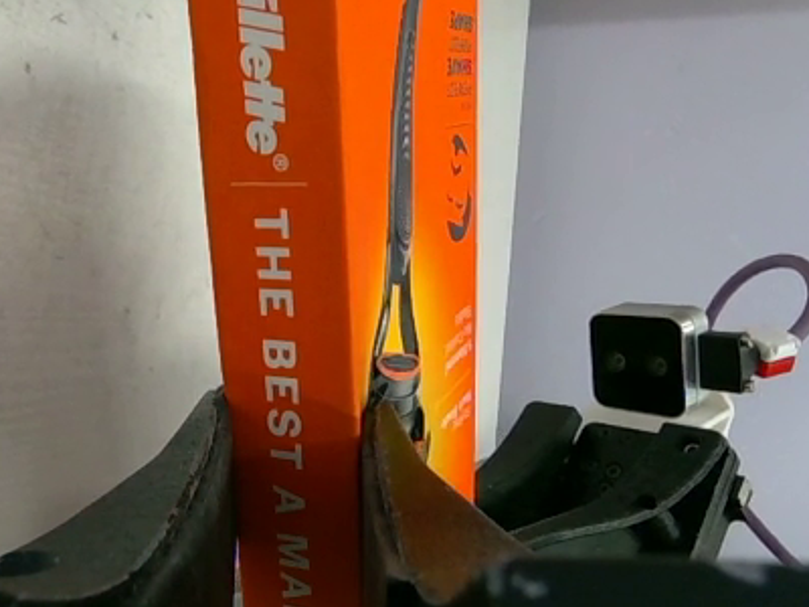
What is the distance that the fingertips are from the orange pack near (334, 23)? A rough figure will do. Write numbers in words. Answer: Three inches.
